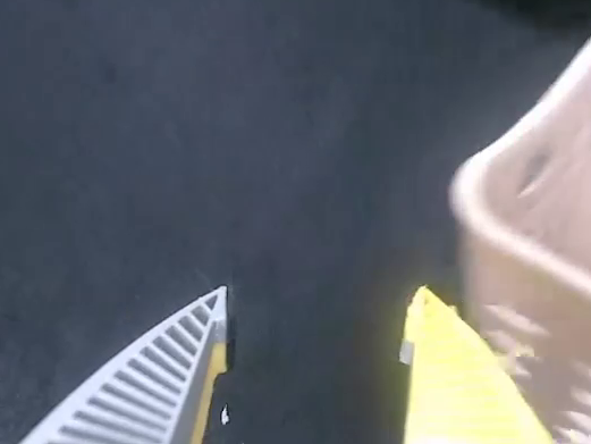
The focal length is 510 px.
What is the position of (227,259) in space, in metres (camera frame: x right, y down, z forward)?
(-0.032, 0.018, 0.242)

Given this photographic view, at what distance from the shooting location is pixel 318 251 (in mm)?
244

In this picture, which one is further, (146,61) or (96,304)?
(146,61)

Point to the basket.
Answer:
(571, 252)

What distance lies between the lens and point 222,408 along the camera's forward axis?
0.225 meters

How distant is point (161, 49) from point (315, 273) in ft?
0.463

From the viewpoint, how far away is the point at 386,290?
24.1 cm

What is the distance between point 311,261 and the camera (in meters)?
0.242

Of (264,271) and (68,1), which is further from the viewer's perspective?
(68,1)

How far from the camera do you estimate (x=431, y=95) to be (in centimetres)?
26.4

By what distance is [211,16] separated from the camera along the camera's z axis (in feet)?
0.898

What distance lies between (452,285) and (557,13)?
163 millimetres

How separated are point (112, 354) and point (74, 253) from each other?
0.166 ft

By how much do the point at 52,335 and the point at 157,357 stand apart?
0.515 ft

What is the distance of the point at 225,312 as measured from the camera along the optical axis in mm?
118

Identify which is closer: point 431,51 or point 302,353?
point 302,353

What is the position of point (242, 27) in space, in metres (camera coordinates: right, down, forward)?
(-0.028, -0.102, 0.272)

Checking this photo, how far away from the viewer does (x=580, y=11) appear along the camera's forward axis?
28.4cm
